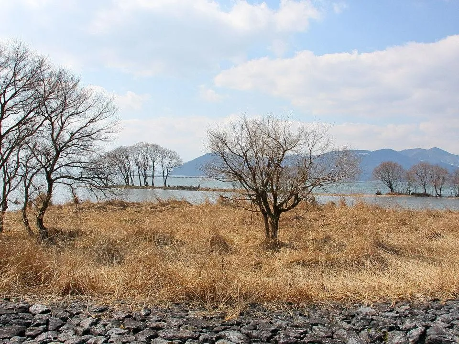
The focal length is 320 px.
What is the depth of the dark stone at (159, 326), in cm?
350.8
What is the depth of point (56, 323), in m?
3.48
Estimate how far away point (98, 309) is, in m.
3.83
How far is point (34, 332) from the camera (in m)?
3.34
